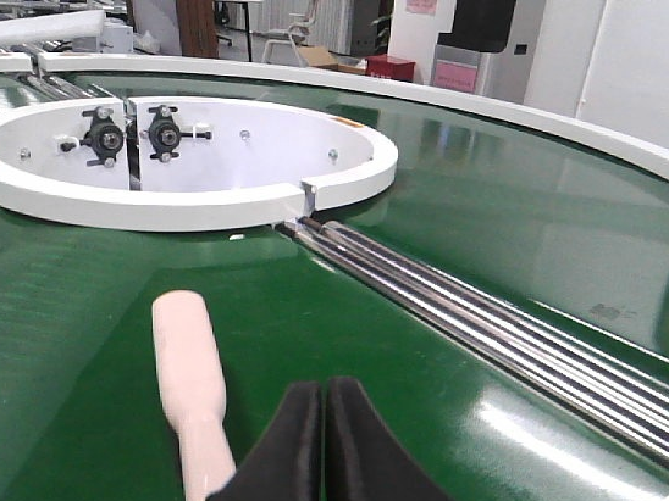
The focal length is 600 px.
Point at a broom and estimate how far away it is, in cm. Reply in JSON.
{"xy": [192, 373], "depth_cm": 36.0}
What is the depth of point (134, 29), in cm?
224.9
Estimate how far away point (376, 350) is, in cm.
50.2
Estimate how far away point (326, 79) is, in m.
1.658
